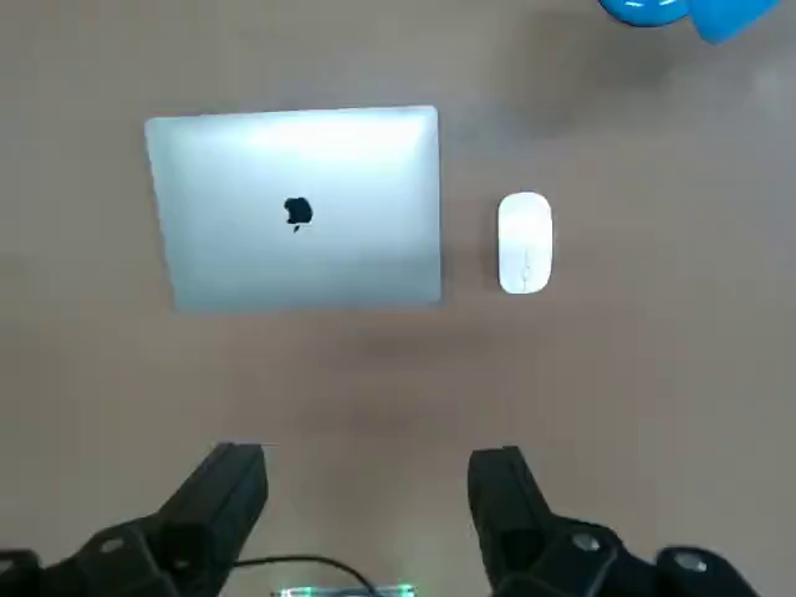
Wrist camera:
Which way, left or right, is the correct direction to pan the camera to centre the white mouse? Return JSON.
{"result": "right"}
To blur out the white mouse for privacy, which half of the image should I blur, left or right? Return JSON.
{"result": "right"}
